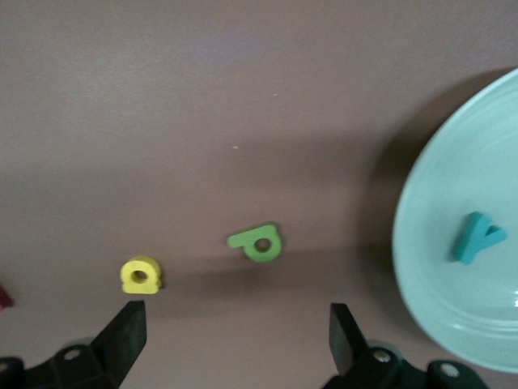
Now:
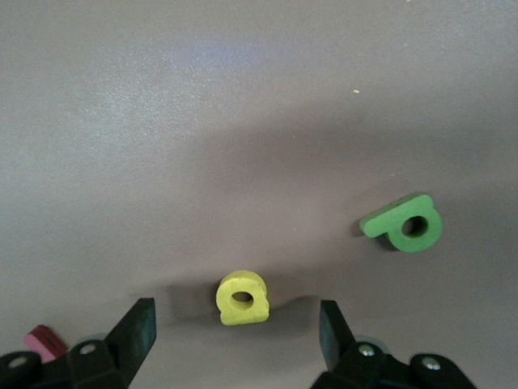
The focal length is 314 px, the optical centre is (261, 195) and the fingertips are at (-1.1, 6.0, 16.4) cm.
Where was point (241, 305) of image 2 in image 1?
[138, 280]
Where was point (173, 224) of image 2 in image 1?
[100, 214]
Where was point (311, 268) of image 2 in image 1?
[192, 261]
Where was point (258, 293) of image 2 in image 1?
[151, 274]
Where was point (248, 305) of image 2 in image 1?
[143, 281]
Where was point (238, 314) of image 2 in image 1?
[135, 286]
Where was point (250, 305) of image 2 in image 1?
[144, 281]
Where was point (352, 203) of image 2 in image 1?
[225, 221]
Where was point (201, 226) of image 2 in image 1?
[119, 220]
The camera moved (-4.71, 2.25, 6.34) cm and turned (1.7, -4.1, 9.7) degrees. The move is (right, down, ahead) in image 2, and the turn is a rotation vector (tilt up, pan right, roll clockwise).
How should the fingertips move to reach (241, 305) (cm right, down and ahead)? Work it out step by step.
Match in image 1: (138, 280)
Lens distortion: small
Corrected for the turn = (138, 280) rotated by (-1.7, 4.1, -9.7) degrees = (179, 305)
Shift in x = 179 - 241 = -62 px
Pixels from centre = 179 - 261 = -82 px
Depth = (focal length * move right - pixels from centre * move ahead) / shift = (314 * (-4.71) - (-82) * 6.34) / (-62) = (-1478.94 - (-519.88)) / (-62) = -959.06 / (-62) = 15.5 cm
Right of the camera = (x - centre x) * depth / focal length = (241 - 261) * 15.5 / 314 = -1.0 cm
Down from the camera = (y - centre y) * depth / focal length = (305 - 195) * 15.5 / 314 = 5.4 cm
Offset = (right, down, depth) - fingertips = (-1.0, 5.4, 15.5) - (-1.1, 6.0, 16.4) = (0.1, -0.6, -0.9) cm
Between the fingers? yes
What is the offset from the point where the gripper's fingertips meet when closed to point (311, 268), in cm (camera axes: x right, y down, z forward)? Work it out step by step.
Match in image 1: (192, 261)
Lens distortion: small
Corrected for the turn = (192, 261) rotated by (-1.7, 4.1, -9.7) degrees = (227, 279)
Shift in x = 227 - 311 = -84 px
Pixels from centre = 227 - 261 = -34 px
Depth = (focal length * move right - pixels from centre * move ahead) / shift = (314 * (-4.71) - (-34) * 6.34) / (-84) = (-1478.94 - (-215.56)) / (-84) = -1263.38 / (-84) = 15.0 cm
Right of the camera = (x - centre x) * depth / focal length = (311 - 261) * 15.0 / 314 = 2.4 cm
Down from the camera = (y - centre y) * depth / focal length = (268 - 195) * 15.0 / 314 = 3.5 cm
Offset = (right, down, depth) - fingertips = (2.4, 3.5, 15.0) - (-1.1, 6.0, 16.4) = (3.5, -2.5, -1.4) cm
Between the fingers? no
